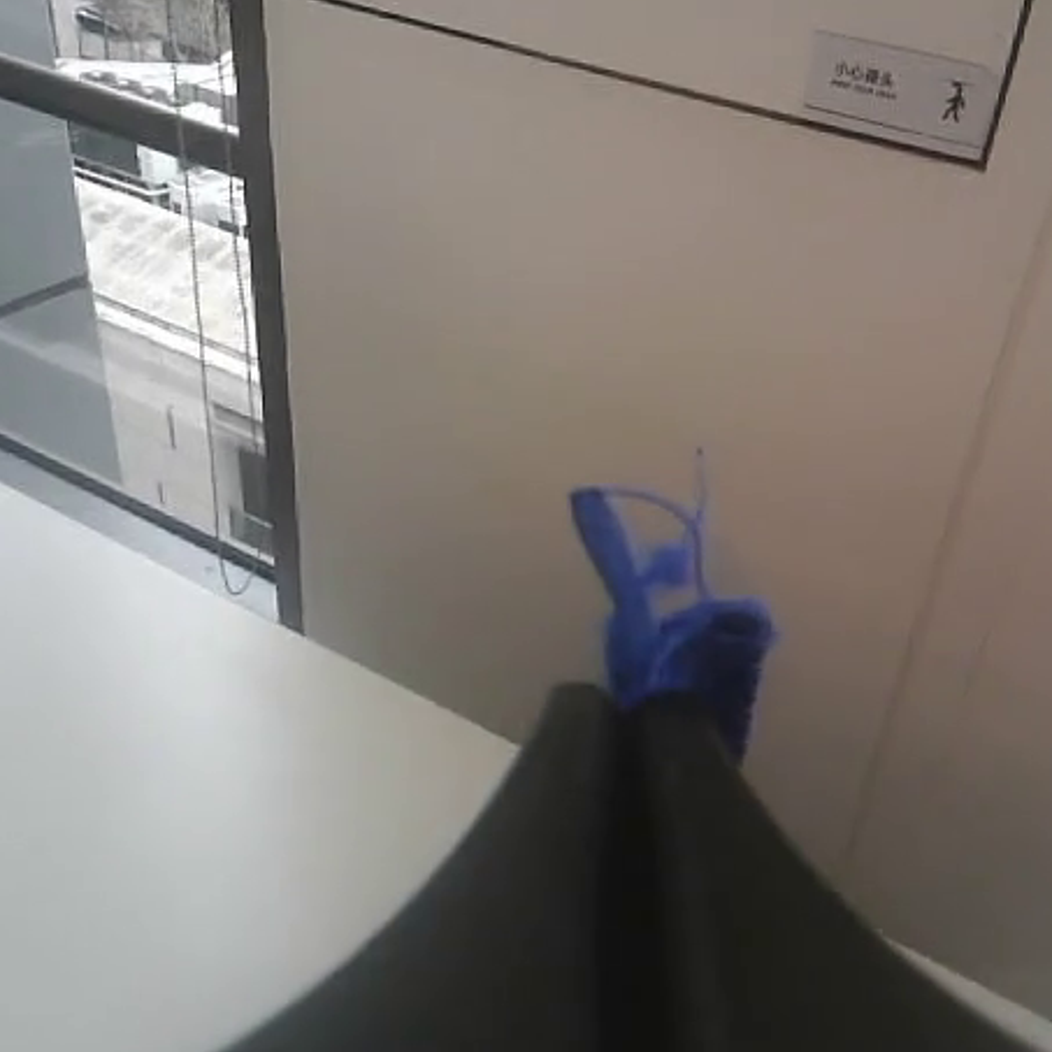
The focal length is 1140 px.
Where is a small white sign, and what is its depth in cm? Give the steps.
Location: (897, 94)
Edge pixels: (809, 76), (993, 115)
Span in pixels = sqrt((993 - 809)**2 + (115 - 76)**2) = 188 px
Actual span ~ 14.9 cm
Depth = focal length * actual span / span in pixels = 1140 * 14.9 / 188 = 90.4 cm
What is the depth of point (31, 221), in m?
2.35
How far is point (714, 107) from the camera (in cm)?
98.0
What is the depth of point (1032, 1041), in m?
0.69
